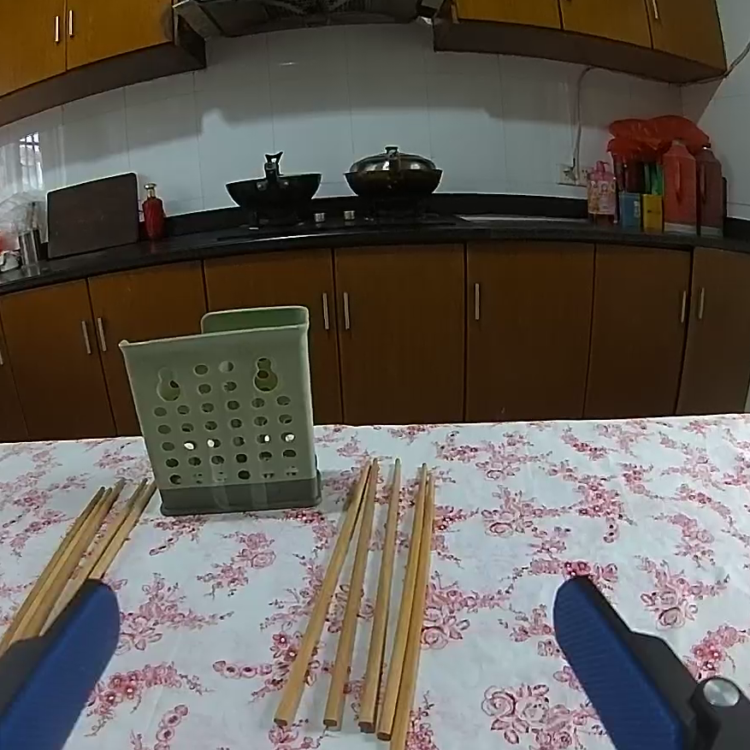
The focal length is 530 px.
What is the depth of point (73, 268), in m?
1.435
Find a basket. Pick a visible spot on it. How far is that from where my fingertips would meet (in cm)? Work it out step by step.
Where the fingertips would meet: at (342, 584), depth ≈ 12.9 cm
Basket: at (223, 400), depth ≈ 36.5 cm
Forward = object depth - fingertip depth = 36.5 - 12.9 = 23.6 cm
Right of the fingertips ≈ -8.2 cm
Down from the fingertips ≈ -6.4 cm
Straight-line distance = sqrt(forward^2 + right^2 + down^2) = sqrt(23.6^2 + (-8.2)^2 + (-6.4)^2) = 25.8 cm
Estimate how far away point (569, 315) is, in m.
1.475
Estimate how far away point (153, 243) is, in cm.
169.0
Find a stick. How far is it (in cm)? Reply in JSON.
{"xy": [290, 697], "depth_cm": 24.1}
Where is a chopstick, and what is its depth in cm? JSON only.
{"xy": [371, 485], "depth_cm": 42.3}
